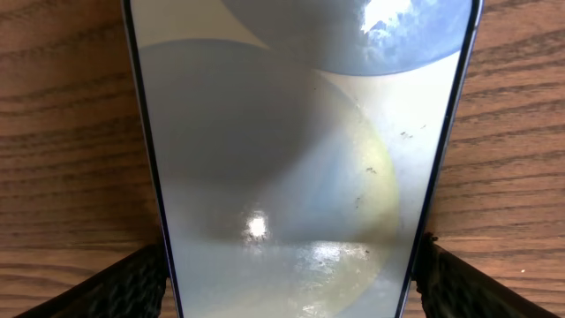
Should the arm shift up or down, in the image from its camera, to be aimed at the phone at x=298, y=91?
Up
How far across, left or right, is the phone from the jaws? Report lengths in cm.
Right 0.4 cm
